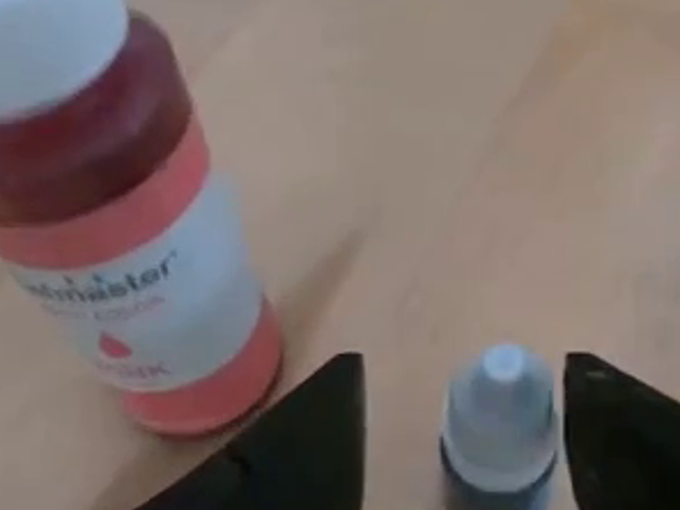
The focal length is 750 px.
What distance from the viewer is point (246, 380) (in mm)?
140

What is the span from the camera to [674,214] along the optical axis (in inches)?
6.49

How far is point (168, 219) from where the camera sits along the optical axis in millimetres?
103

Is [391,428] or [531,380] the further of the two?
[391,428]

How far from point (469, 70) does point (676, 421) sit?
5.65 inches

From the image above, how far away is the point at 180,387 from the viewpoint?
13.0 centimetres

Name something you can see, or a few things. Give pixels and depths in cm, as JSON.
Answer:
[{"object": "tiny dark bottle", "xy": [497, 442], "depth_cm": 10.1}]

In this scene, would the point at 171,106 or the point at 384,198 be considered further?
the point at 384,198

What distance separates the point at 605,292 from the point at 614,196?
0.091 feet

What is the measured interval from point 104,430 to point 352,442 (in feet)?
0.258

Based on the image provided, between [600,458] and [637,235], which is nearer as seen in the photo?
[600,458]

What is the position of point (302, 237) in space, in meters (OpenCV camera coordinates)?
(-0.008, -0.004, 0.175)

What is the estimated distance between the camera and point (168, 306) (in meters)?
0.114

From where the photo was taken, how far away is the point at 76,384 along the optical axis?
6.26 inches

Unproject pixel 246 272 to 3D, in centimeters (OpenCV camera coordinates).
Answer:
(-1.6, 0.3, 13.1)

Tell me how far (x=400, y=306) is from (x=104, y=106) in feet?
0.284

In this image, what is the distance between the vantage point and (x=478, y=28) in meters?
0.214

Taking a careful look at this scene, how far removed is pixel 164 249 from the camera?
10.6 cm
